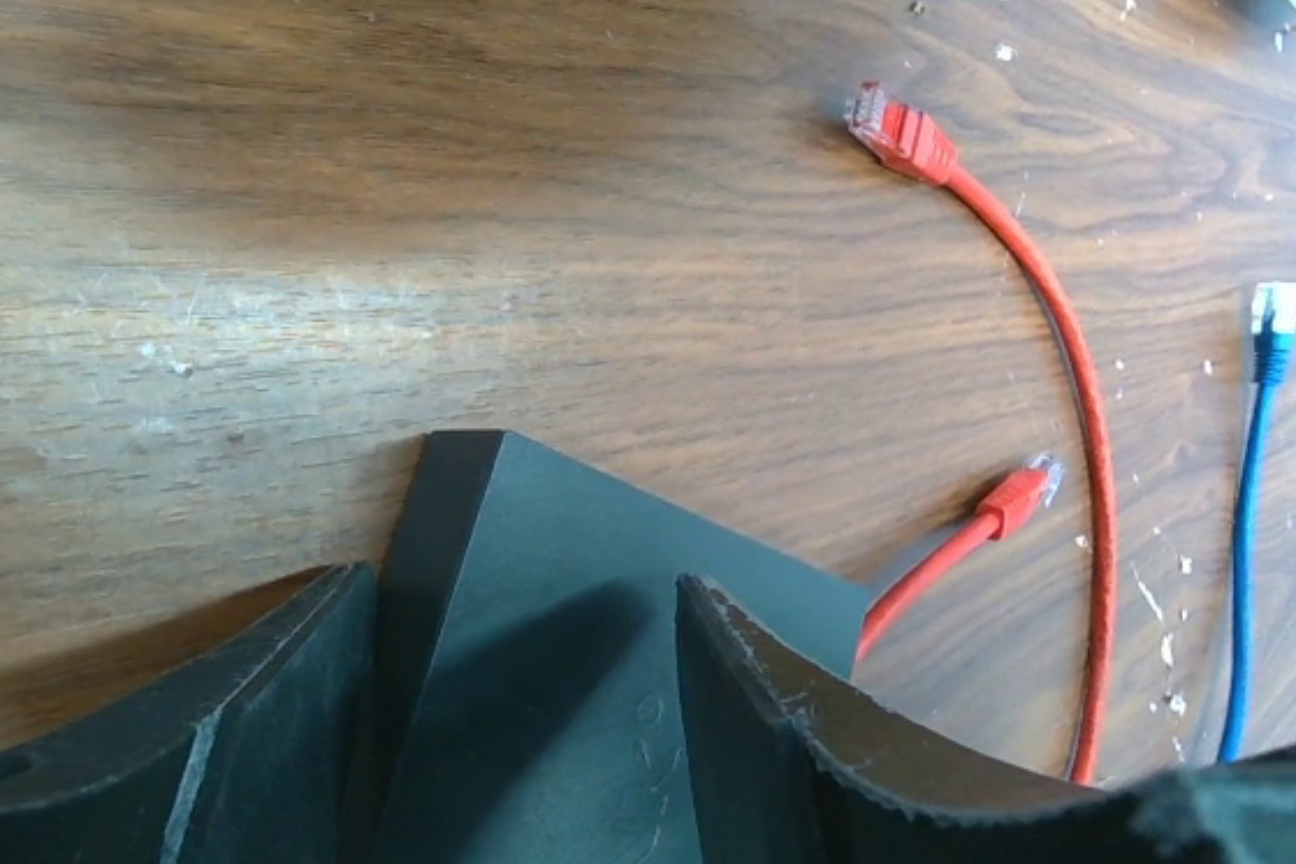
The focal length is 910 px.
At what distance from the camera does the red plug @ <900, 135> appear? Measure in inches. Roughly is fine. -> 9 inches
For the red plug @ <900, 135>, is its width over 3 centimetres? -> no
